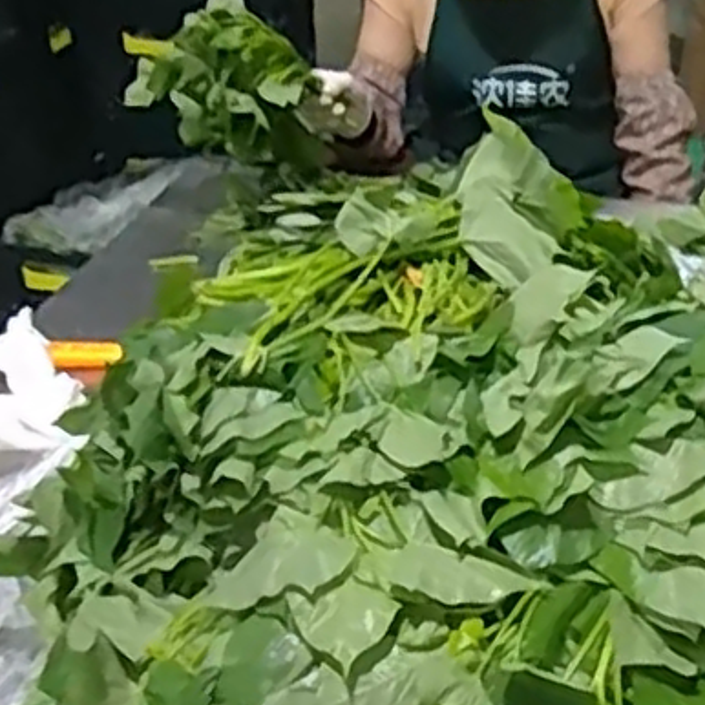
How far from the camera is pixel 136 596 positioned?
58.9 centimetres

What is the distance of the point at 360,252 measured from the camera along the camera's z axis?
711mm

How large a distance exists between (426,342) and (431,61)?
106.0cm

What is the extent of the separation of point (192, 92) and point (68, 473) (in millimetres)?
692

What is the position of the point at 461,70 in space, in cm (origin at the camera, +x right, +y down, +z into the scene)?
(16.4, -40.1, 158.7)

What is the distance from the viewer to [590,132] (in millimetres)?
1603

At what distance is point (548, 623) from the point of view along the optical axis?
1.636ft

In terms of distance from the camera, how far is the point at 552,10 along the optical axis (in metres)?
1.552

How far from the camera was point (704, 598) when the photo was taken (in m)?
0.512

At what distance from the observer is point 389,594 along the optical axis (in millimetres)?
506

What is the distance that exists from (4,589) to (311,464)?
318 mm

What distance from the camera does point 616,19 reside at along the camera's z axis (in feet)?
5.009

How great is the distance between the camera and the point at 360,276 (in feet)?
2.309

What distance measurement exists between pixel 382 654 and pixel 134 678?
0.418ft

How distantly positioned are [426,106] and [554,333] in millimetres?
1081

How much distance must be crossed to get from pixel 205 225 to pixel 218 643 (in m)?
0.830

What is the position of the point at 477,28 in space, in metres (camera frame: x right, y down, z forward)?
(0.188, -0.462, 1.596)

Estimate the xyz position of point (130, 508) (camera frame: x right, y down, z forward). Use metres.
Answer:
(-0.129, 0.094, 0.638)
